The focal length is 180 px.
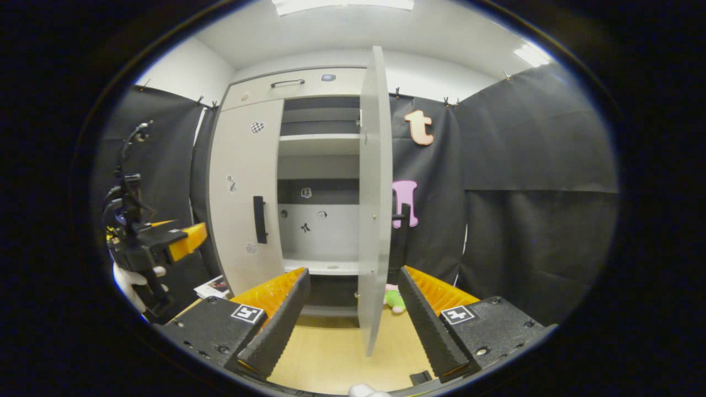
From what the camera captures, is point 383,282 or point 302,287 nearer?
point 302,287

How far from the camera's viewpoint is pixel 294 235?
714mm

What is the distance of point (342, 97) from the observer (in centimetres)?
40.9

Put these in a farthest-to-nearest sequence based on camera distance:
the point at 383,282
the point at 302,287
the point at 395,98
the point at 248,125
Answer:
the point at 395,98
the point at 248,125
the point at 383,282
the point at 302,287

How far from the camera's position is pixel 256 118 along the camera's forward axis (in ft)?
1.189

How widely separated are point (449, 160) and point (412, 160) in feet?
0.708

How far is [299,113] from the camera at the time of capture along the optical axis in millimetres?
519

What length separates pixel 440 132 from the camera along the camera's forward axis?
2.126ft

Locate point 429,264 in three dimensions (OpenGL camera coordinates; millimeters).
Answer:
(348, -321, -710)

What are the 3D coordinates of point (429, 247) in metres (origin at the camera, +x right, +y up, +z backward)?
(0.332, -0.223, -0.705)

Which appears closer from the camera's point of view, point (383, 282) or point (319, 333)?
point (383, 282)

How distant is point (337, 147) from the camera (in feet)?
1.645

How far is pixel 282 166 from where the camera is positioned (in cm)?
65.7

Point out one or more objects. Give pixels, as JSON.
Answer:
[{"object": "wooden floor", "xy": [336, 359]}]

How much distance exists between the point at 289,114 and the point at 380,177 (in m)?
0.532

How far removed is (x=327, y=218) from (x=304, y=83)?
0.570 metres

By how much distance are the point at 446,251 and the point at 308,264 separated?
62.4cm

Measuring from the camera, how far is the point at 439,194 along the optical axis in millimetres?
699
